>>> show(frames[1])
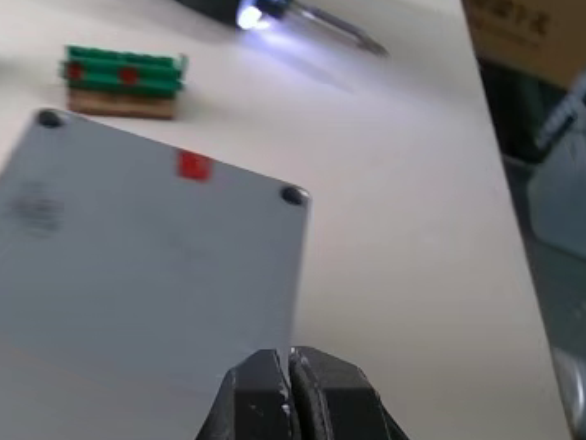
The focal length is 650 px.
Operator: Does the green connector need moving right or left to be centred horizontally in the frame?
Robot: right
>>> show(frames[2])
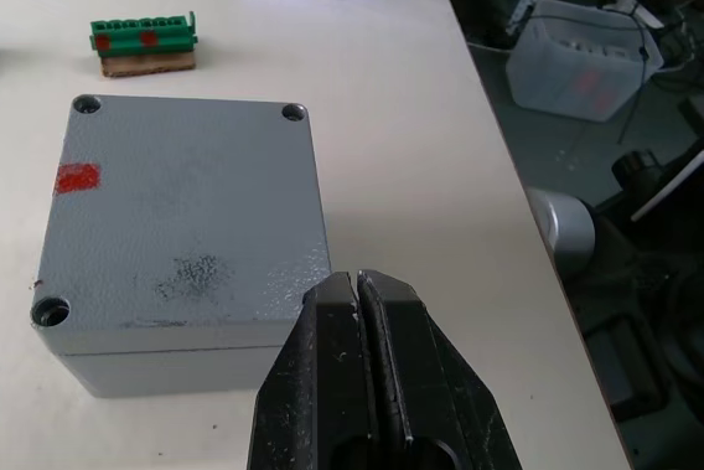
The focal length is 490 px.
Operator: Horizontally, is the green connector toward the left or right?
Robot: left
